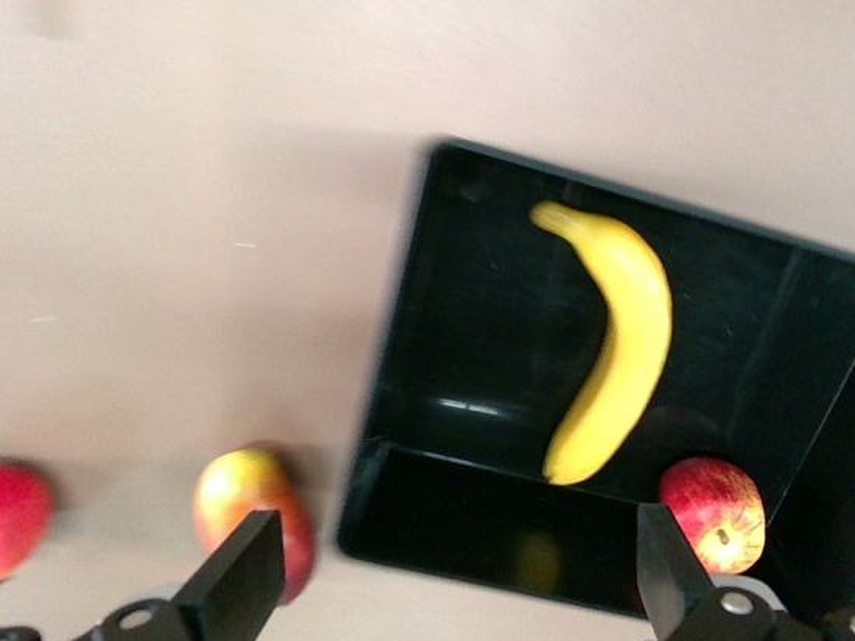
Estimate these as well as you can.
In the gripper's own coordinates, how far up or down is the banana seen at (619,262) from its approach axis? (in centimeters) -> Up 6.4 cm.
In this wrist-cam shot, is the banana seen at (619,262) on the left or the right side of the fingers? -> Right.
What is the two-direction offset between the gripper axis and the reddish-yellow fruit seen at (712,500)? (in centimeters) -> Right 14.6 cm, down 9.1 cm.
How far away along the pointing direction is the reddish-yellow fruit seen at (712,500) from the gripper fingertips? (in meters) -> 0.217 m.
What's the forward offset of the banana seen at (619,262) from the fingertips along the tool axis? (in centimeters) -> 18.9 cm.
